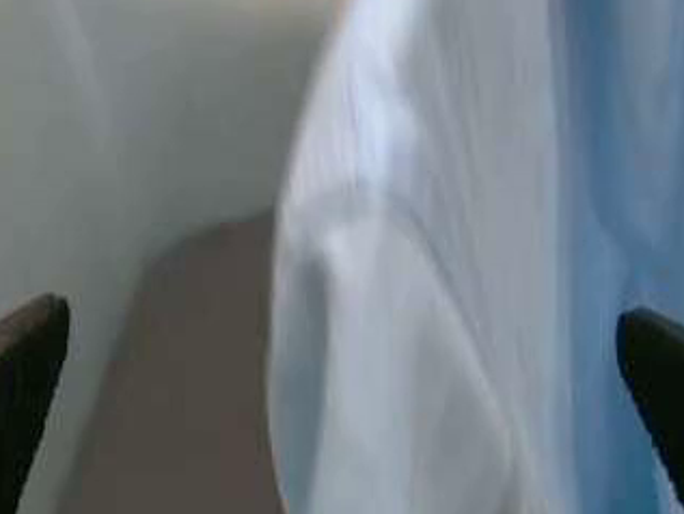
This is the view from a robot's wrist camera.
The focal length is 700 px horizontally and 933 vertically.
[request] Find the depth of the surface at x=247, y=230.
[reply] 93.2 centimetres
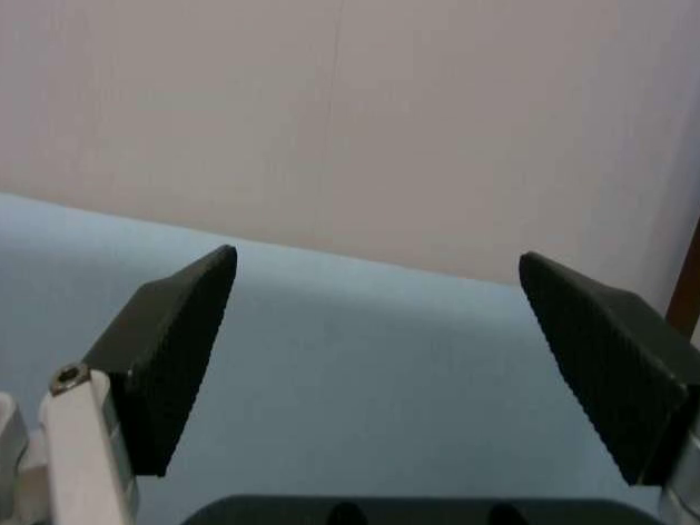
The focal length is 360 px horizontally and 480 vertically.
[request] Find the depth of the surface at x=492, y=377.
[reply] 62.2 centimetres
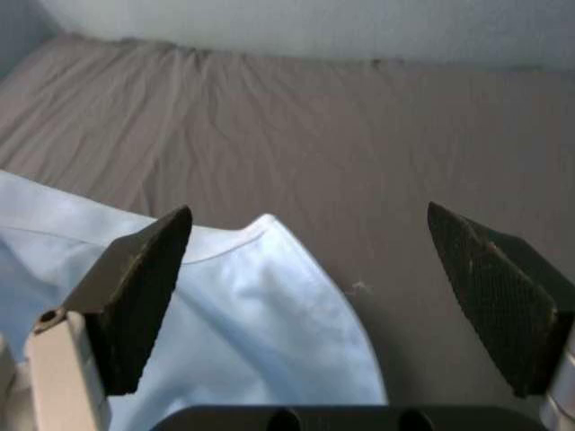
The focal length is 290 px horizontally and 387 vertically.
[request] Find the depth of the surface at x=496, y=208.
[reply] 28.0 centimetres
